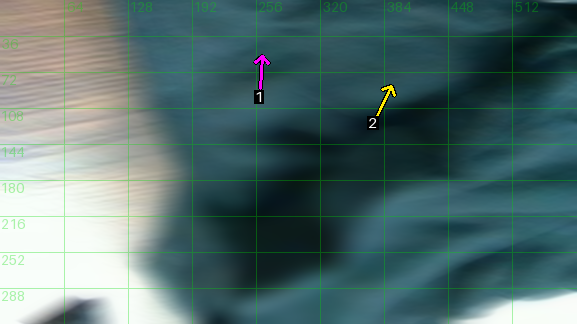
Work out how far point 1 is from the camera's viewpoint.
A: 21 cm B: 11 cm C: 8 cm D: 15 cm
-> A: 21 cm
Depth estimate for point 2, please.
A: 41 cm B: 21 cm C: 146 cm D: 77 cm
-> B: 21 cm
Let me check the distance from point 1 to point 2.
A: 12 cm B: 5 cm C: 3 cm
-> B: 5 cm
